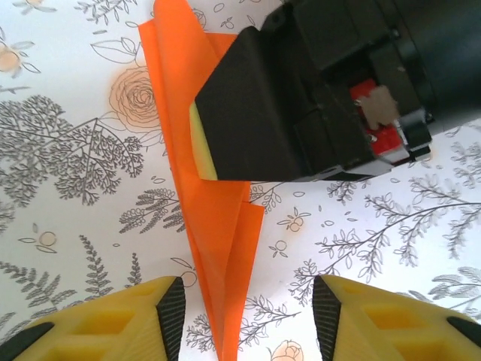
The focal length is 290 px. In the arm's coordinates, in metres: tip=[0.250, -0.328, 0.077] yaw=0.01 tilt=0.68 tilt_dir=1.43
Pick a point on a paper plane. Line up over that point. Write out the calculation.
Paper plane: at (219, 218)
Spot straight below the gripper: (234, 272)
Offset right in the image: about -0.009 m
Offset up in the image: about 0.026 m
Image right, in the arm's axes = (cos(yaw), sin(yaw)) = (cos(0.01), sin(0.01)) = (1.000, 0.010)
Image up, in the arm's axes = (-sin(yaw), cos(yaw)) = (-0.010, 1.000)
Move = offset right * image right + offset up * image up = -0.009 * (1.000, 0.010) + 0.026 * (-0.010, 1.000) = (-0.009, 0.026) m
Goal = tip + move = (0.250, -0.328) + (-0.009, 0.026) = (0.241, -0.302) m
Length of the move = sqrt((-0.009)^2 + 0.026^2) = 0.028 m
Lined up already (within 0.02 m)? 0.028 >= 0.02, so no
